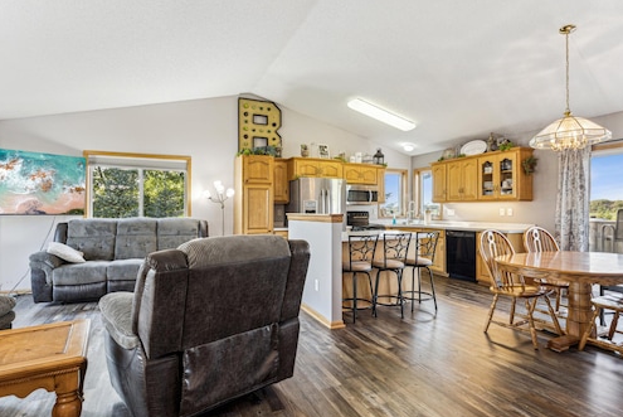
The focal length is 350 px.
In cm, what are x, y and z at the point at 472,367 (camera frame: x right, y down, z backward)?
(118, 117, -254)

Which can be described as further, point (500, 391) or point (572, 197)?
point (572, 197)

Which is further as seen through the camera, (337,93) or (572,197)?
(337,93)

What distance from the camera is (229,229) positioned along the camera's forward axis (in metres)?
6.21

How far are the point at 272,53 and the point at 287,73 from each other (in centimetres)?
64

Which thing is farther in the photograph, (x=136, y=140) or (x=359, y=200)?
(x=359, y=200)

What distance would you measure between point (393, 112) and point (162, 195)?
409cm

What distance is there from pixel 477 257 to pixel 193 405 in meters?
4.89

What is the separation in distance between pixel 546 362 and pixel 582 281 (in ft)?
2.20

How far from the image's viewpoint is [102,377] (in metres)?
2.36

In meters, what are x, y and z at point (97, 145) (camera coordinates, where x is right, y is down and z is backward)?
(-3.25, -0.95, -5.26)

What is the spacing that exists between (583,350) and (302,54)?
4.30m

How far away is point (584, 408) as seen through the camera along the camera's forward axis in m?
2.00

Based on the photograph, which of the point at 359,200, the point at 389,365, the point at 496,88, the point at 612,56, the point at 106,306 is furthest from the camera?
the point at 359,200

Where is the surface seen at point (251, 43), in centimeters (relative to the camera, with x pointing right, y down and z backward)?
(-72, -194, -415)

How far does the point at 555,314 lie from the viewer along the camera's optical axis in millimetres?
3110

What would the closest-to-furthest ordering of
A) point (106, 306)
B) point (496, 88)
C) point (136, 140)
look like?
1. point (106, 306)
2. point (496, 88)
3. point (136, 140)

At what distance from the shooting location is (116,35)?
3200 mm

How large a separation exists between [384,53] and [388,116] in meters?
1.92

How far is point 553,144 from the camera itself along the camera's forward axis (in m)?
3.19

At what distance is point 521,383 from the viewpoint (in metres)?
2.29

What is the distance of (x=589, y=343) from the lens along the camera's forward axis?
2.94 m

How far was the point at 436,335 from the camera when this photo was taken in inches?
125
